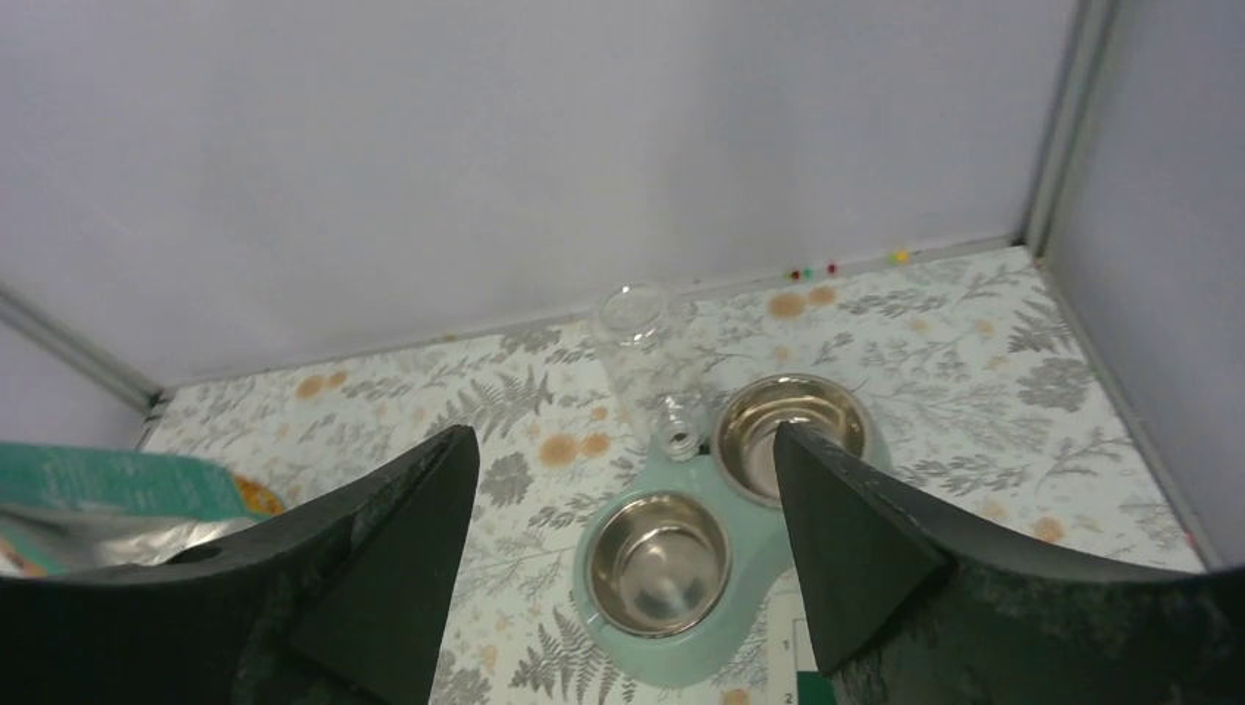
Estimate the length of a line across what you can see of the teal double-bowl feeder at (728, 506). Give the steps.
Real size ~ 29.0 cm
Endpoints: (607, 652), (831, 382)
Size in pixels = sqrt((831 - 607)**2 + (652 - 382)**2) = 351 px
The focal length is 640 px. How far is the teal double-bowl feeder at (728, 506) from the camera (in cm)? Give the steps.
Depth = focal length * real size / size in pixels = 640 * 29.0 / 351 = 52.9 cm
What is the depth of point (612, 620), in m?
0.486
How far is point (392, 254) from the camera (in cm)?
73.1
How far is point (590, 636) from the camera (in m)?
0.528
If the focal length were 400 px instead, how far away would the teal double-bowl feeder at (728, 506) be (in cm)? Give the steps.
Depth = focal length * real size / size in pixels = 400 * 29.0 / 351 = 33.0 cm
